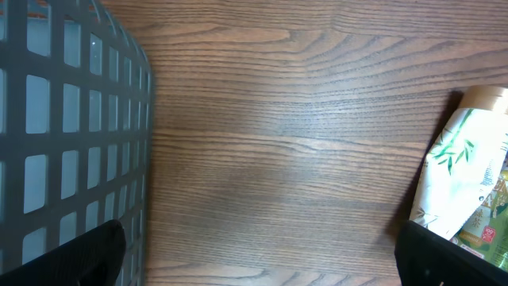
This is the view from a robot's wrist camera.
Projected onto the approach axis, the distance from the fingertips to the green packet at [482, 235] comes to 0.13m.
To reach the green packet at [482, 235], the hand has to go right.
